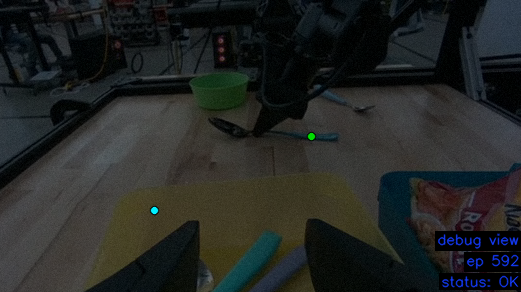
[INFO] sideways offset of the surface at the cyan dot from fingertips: Left 7.0 centimetres.
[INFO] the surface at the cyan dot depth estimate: 26.3 centimetres.
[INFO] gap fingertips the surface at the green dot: 39.8 centimetres.
